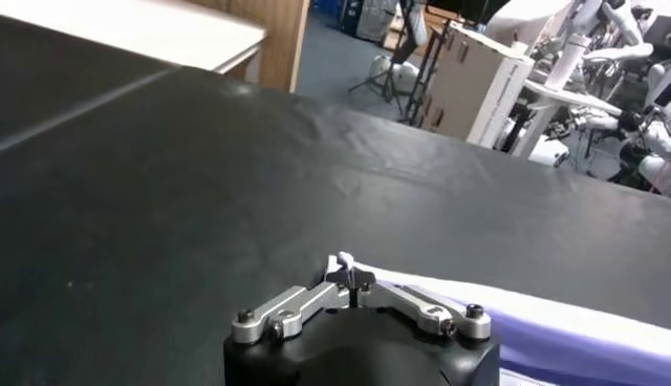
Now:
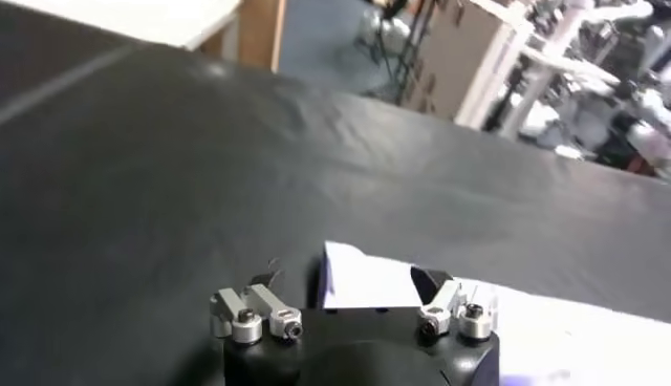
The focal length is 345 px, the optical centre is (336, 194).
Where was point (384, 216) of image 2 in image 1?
[392, 209]
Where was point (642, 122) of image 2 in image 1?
[651, 153]
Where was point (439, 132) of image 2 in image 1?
[446, 146]
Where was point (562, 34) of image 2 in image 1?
[562, 68]
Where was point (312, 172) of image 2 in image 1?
[327, 171]
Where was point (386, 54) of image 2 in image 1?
[397, 92]
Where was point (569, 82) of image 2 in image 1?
[576, 116]
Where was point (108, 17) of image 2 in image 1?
[149, 48]
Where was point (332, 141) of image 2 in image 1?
[345, 148]
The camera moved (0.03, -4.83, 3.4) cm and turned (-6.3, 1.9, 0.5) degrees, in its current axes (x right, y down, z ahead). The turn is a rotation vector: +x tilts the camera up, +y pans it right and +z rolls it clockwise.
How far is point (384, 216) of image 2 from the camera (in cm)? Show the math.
Match in image 1: (392, 209)
Lens distortion: small
Without the rotation = (392, 209) rotated by (6.3, -1.9, -0.5) degrees = (380, 171)
Disparity in y = 171 − 216 = -45 px
Pixels from centre = 171 − 194 = -23 px
Depth = (focal length × move down − pixels from centre × move ahead) / disparity = (345 × (-4.83) − (-23) × 3.4) / (-45) = (-1666.35 − (-78.2)) / (-45) = -1588.15 / (-45) = 35.3 cm
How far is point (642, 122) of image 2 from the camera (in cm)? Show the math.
Match in image 1: (651, 153)
Lens distortion: small
Without the rotation = (651, 153) rotated by (6.3, -1.9, -0.5) degrees = (636, 113)
Disparity in y = 113 − 122 = -9 px, too small to triangulate
Estimated depth ≈ 169.6 cm
